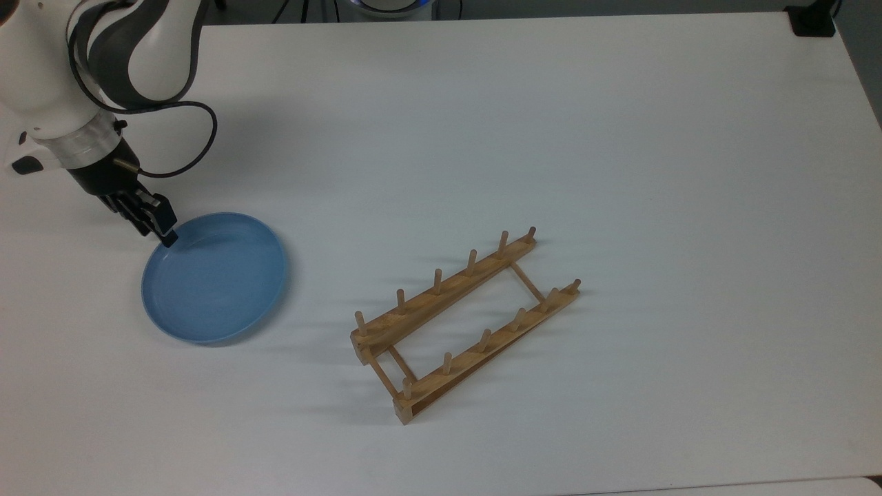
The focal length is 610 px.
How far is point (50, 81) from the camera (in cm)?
63.0
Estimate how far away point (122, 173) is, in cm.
74.8
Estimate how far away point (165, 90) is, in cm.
63.4
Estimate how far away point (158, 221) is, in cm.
78.9
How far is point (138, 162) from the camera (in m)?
0.774
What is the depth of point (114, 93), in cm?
62.2
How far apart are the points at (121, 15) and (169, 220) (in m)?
0.289
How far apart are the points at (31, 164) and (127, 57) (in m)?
0.210
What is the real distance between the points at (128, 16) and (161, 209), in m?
0.256
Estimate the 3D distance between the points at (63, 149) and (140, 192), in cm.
11.1
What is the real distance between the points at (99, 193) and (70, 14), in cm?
21.2
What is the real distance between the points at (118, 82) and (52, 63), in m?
0.081
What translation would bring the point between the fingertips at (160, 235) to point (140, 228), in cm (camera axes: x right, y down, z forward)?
-2.5, -1.1, -0.7
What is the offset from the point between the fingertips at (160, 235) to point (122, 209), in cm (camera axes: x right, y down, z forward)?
-2.8, -3.5, -5.0
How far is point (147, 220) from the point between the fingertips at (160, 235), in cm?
7.1
